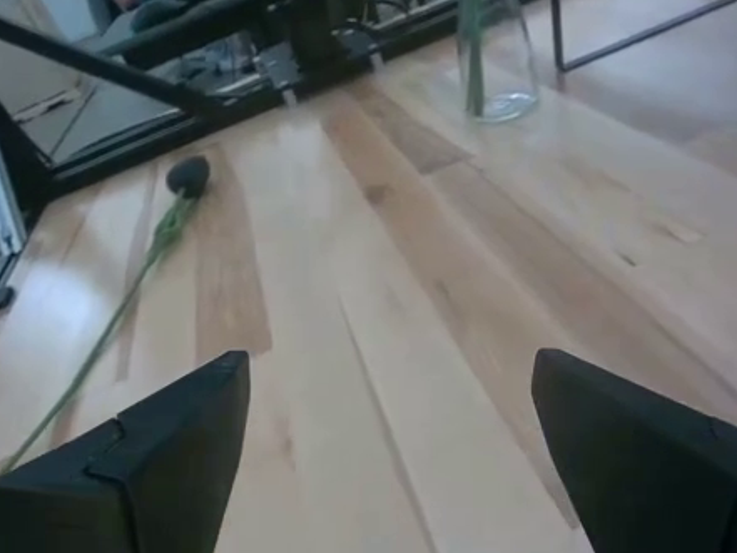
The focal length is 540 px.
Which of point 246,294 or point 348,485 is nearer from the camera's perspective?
point 348,485

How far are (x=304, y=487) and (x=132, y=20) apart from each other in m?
1.081

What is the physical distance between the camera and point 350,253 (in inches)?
13.59

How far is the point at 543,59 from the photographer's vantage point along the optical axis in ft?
1.626

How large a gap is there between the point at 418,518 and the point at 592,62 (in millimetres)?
411

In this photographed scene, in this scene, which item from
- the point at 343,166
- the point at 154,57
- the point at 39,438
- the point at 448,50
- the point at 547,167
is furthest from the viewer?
the point at 154,57

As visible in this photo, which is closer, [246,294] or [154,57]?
[246,294]

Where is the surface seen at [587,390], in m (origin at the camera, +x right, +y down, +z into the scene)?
(0.035, 0.018, 0.089)

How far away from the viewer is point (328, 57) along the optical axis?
617mm

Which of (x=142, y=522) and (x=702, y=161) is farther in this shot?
(x=702, y=161)

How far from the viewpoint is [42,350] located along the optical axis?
1.192 feet

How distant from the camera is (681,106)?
36.6cm

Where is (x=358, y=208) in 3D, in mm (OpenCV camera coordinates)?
(-8, -49, 388)

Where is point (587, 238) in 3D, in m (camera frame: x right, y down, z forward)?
(0.115, -0.020, 0.292)

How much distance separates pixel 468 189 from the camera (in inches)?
14.26

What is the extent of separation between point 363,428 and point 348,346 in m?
0.053

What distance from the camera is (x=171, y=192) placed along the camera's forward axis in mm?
480

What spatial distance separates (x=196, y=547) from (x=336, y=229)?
0.302 metres

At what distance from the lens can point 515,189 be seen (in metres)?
0.346

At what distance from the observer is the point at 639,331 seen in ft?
0.774

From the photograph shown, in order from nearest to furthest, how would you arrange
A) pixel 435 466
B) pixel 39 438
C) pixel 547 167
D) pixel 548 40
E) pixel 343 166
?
1. pixel 435 466
2. pixel 39 438
3. pixel 547 167
4. pixel 343 166
5. pixel 548 40

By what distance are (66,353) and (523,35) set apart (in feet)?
1.303

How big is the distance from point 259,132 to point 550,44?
0.985ft
